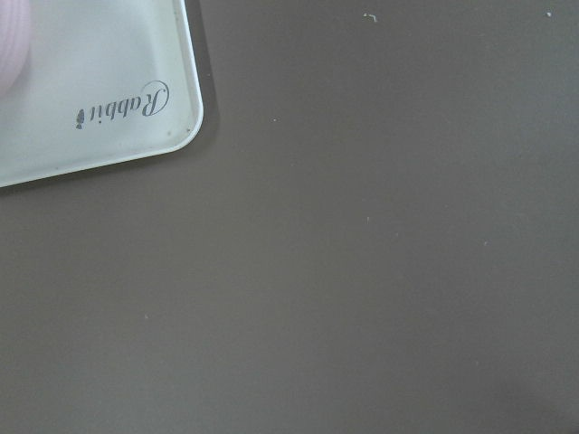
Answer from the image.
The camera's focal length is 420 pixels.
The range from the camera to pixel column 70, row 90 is 36 cm.
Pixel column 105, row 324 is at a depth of 38 cm.
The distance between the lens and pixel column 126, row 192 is 37 cm.
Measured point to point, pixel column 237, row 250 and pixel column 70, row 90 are 20 cm apart.
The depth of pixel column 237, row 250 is 36 cm.
